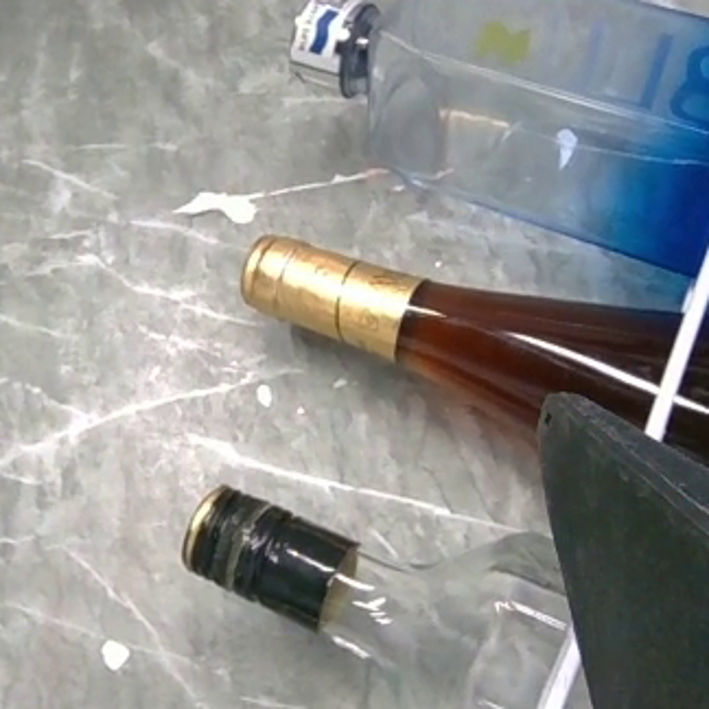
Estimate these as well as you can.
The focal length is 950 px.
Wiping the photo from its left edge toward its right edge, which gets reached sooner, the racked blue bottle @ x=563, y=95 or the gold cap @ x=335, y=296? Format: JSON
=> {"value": "the gold cap"}
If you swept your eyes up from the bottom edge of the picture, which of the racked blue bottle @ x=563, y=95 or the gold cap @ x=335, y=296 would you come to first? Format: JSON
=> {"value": "the gold cap"}
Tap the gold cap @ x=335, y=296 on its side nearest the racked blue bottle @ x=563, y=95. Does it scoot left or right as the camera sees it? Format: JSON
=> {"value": "left"}
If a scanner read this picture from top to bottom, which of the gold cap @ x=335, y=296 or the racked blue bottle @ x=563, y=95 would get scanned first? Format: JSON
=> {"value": "the racked blue bottle"}
